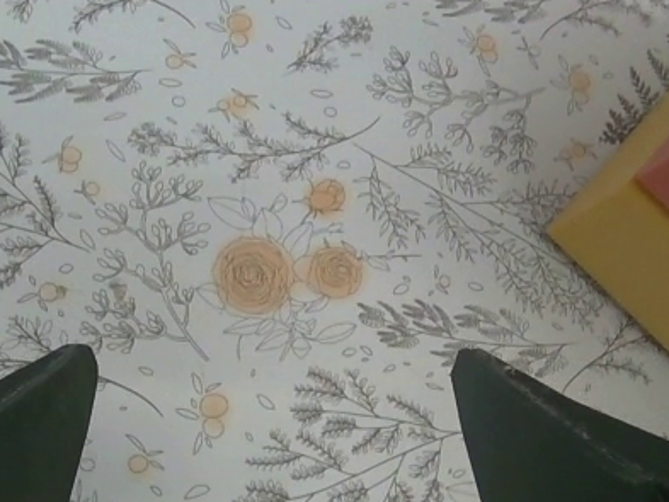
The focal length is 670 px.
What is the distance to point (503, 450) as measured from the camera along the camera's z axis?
0.121m

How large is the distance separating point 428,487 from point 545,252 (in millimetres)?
137

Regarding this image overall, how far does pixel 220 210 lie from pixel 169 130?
0.050 meters

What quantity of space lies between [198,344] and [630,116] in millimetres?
275

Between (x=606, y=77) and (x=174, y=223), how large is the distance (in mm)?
261

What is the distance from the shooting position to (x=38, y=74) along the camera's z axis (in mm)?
330

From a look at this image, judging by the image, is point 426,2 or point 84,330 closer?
point 84,330

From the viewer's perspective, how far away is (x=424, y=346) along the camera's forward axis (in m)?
0.333

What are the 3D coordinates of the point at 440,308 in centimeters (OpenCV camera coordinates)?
(5.2, 2.9, 34.0)

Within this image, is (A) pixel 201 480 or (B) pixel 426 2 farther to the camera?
(B) pixel 426 2

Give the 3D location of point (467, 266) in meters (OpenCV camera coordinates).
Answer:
(0.068, 0.008, 0.350)

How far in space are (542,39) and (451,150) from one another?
0.093m

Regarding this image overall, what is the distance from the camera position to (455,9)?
1.283 feet

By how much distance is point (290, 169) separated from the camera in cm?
34.4

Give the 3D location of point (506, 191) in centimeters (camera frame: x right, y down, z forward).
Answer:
(9.1, -3.1, 36.6)

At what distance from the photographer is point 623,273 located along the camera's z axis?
33.3 cm

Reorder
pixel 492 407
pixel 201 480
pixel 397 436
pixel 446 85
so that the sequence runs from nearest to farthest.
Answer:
pixel 492 407
pixel 201 480
pixel 397 436
pixel 446 85

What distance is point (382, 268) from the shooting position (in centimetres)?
34.0

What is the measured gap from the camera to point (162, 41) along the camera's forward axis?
1.144 feet

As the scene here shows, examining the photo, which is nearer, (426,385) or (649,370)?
(426,385)

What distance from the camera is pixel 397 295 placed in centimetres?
33.8

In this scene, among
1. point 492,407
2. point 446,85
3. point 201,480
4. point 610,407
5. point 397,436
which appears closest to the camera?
point 492,407

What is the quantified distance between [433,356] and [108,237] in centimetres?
16.9
